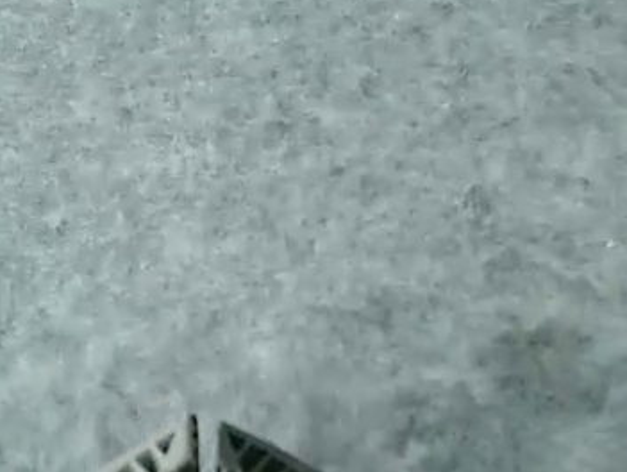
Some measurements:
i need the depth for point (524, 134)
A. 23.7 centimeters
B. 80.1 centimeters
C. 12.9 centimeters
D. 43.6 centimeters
A
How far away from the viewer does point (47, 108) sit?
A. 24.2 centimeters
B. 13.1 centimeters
A
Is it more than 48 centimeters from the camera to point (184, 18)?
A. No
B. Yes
A
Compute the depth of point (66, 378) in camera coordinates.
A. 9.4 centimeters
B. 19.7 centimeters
B
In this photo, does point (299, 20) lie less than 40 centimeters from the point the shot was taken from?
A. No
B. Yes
B
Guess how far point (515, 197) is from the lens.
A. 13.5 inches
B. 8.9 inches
B
